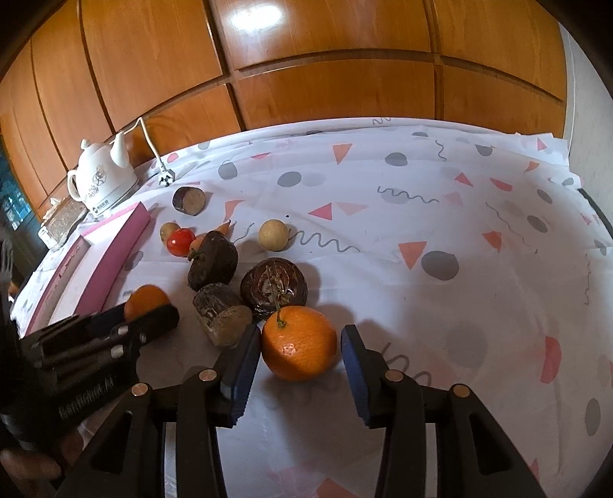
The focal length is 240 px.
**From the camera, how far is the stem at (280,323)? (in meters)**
Approx. 0.11 m.

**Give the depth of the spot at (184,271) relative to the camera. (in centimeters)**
Approx. 20 cm.

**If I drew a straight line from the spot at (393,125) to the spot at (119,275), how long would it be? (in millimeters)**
Approx. 463 mm.

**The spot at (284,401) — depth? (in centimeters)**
Approx. 11 cm.

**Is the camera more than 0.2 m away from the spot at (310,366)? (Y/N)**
N.

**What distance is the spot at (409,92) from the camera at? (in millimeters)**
Approx. 300 mm.

